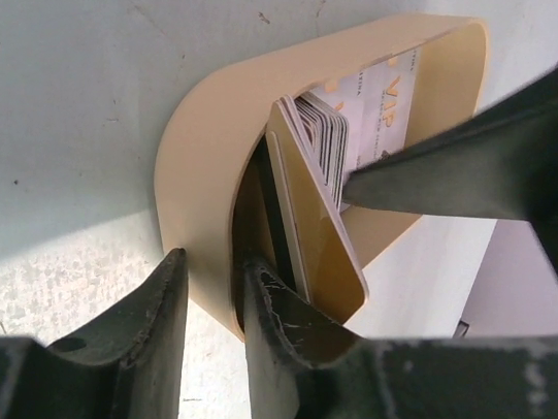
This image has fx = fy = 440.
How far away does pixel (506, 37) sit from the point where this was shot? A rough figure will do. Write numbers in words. three hundred ninety-six millimetres
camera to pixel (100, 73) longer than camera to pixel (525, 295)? no
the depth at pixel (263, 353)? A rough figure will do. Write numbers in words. seventy-nine millimetres
